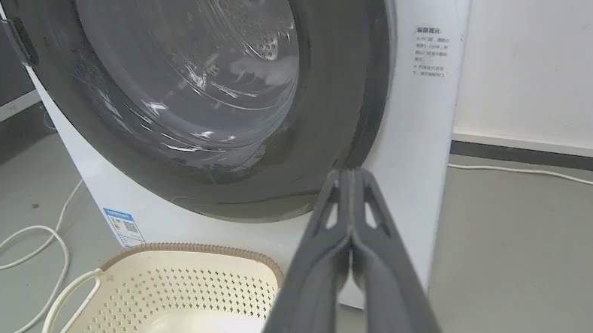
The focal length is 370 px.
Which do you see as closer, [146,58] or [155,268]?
[146,58]

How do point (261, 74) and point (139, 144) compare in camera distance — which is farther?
point (139, 144)

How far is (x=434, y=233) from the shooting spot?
1.476ft

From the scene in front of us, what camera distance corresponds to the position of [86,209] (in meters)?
0.971

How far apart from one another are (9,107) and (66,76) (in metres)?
0.835

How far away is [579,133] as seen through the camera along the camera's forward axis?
0.800 metres

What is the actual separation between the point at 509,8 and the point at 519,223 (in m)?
0.466

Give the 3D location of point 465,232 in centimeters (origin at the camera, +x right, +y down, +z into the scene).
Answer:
(35.9, 14.1, 75.0)

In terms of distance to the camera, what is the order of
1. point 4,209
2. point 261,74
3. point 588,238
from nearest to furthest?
point 261,74
point 588,238
point 4,209

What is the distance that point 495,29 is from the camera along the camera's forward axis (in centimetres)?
76.3

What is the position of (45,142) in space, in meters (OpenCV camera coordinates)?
(-0.831, -0.079, 1.310)

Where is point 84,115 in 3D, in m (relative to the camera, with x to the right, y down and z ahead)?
(-0.288, -0.071, 0.533)

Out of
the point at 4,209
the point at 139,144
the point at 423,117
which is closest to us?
the point at 423,117

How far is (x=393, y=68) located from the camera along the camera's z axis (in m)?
0.335

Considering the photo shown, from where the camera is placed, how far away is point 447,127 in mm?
359

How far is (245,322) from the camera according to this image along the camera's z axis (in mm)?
640

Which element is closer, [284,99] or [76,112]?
[284,99]

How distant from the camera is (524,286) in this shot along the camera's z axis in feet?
2.054

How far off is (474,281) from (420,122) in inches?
17.17

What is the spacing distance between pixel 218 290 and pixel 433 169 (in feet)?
1.393

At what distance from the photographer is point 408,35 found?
324 mm

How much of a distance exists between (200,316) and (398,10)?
0.589 metres

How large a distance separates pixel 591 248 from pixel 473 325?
31.9cm
